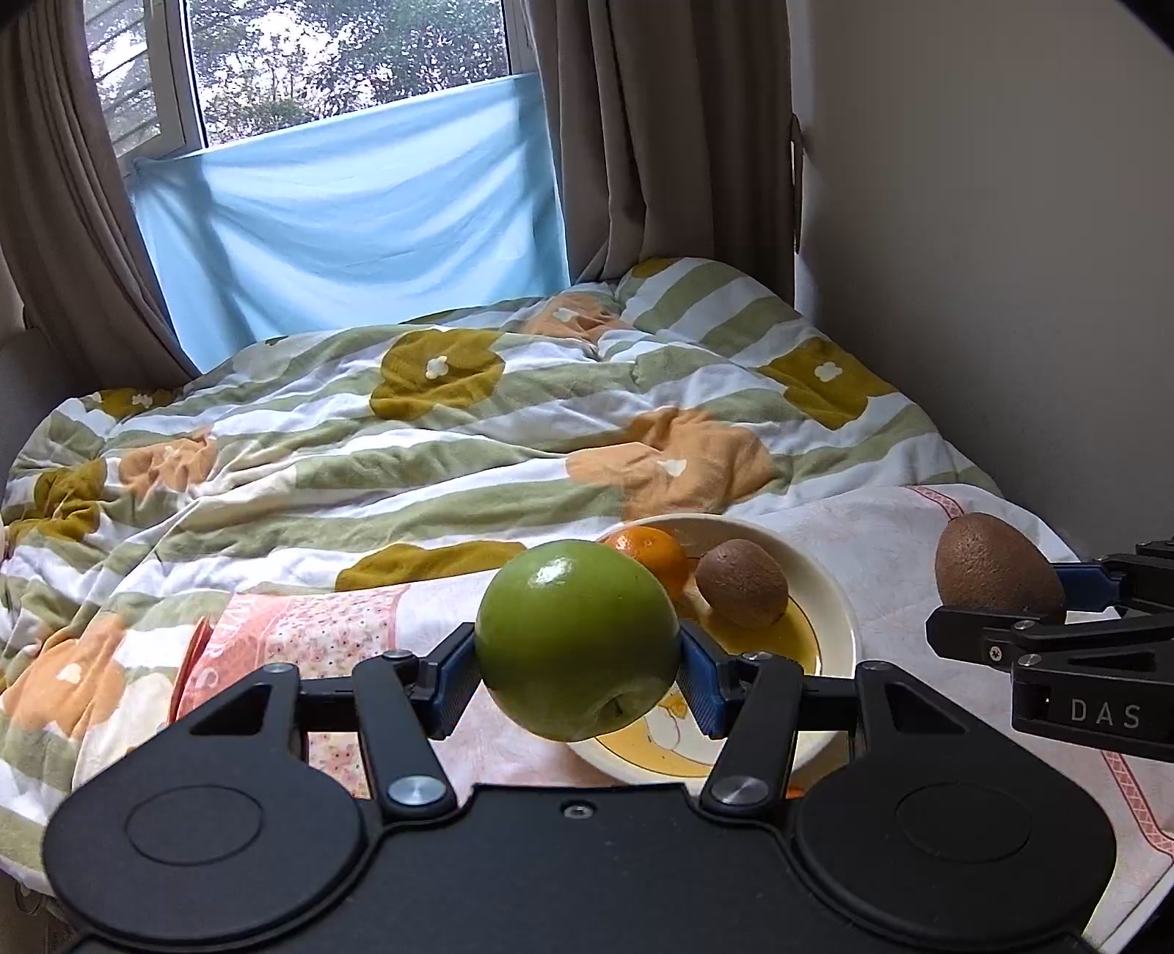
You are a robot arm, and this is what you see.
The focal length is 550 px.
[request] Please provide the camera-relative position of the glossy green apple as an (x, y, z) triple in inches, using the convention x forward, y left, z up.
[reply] (4.5, 0.0, -1.1)
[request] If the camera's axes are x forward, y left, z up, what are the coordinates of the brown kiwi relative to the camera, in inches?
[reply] (12.7, -3.9, -1.7)
